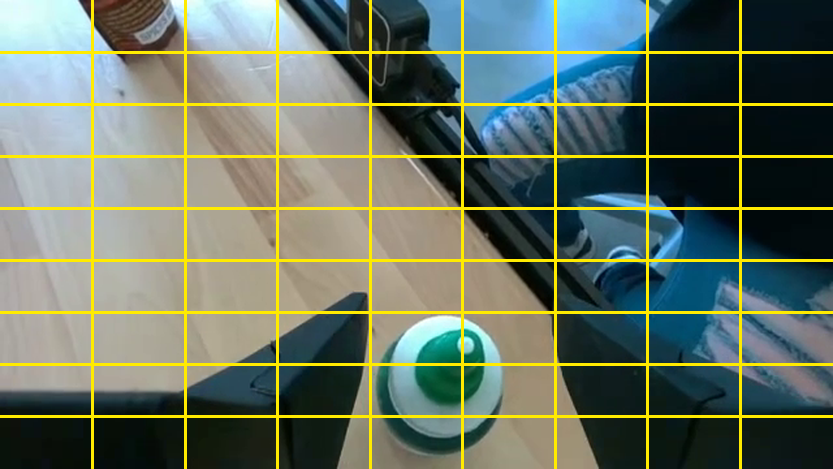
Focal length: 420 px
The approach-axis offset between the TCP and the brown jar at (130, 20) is 7 inches.
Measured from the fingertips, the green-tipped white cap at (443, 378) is 1 inch away.
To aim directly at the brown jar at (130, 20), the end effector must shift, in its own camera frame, up.
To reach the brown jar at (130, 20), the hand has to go left.
